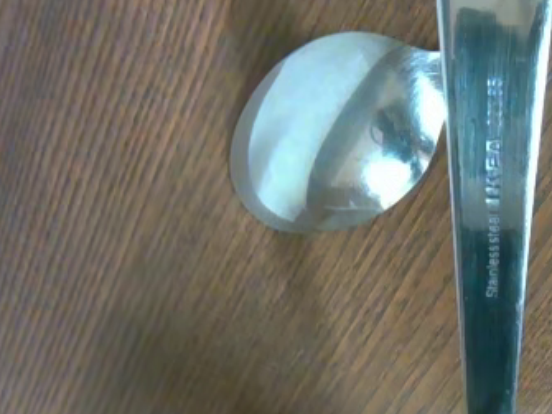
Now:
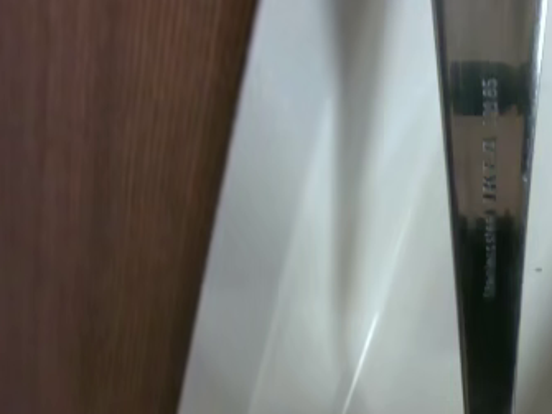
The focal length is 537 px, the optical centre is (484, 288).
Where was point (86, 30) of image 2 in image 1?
out of view
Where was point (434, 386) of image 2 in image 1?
out of view
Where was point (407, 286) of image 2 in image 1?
out of view
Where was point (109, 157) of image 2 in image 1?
out of view
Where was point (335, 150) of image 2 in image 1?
out of view
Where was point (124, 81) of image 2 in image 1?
out of view
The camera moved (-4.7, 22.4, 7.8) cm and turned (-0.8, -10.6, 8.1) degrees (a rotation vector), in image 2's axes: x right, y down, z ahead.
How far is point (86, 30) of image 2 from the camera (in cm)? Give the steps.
Same point in image 1: out of view, so can't triangulate
Estimated depth ~ 17.0 cm
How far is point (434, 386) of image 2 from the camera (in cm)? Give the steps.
Same point in image 1: out of view, so can't triangulate
Estimated depth ~ 17.9 cm
